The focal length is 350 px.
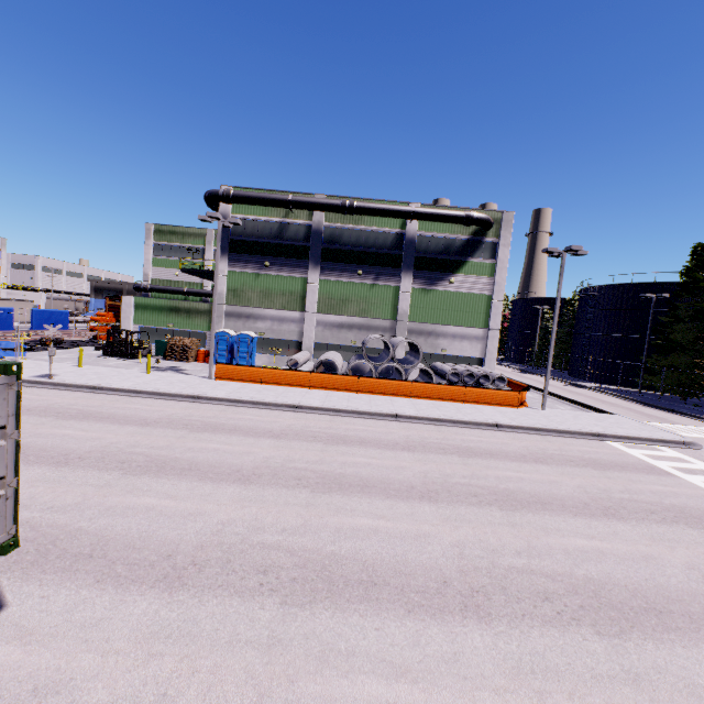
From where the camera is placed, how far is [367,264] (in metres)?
30.4

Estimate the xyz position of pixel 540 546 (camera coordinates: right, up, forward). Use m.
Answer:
(4.17, -4.29, 7.78)

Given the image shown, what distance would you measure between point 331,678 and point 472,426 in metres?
14.3

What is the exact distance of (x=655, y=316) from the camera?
129 feet

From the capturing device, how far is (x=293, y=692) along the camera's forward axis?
4.25 metres

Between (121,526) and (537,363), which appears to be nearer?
(121,526)

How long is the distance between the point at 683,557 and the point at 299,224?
2982 cm

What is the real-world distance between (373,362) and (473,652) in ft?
66.5

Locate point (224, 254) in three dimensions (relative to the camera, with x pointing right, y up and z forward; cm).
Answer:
(-1093, 837, 3028)

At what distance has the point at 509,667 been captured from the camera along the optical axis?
4840 millimetres

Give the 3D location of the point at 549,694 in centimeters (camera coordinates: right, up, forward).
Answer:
(253, -439, 451)

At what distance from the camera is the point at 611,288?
43.1 metres

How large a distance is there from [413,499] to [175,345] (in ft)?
85.4

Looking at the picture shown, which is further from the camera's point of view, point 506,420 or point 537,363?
point 537,363

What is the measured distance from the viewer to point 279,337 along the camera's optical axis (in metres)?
31.0

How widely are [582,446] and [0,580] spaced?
19012 millimetres

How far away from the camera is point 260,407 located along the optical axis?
56.3 ft

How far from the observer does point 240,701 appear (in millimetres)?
4098

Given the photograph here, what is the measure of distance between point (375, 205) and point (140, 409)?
22416 millimetres

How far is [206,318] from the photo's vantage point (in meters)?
30.9

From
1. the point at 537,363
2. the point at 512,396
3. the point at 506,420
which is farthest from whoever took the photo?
the point at 537,363

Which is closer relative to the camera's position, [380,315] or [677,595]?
[677,595]

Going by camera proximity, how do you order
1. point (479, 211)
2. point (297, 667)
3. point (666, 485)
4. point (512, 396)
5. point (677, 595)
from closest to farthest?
point (297, 667) < point (677, 595) < point (666, 485) < point (512, 396) < point (479, 211)
